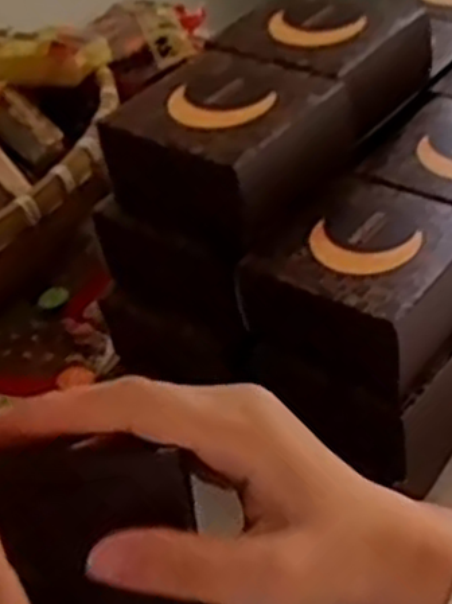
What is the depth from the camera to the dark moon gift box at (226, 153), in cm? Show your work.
Edge pixels: (99, 138), (355, 138)
True size across the view ≈ 12.3 cm
Size in the image = 355 − 99 = 256 px
Focal length ≈ 960 px
Distance = focal length × true size / size in the image = 960 × 12.3 / 256 = 46.1 cm
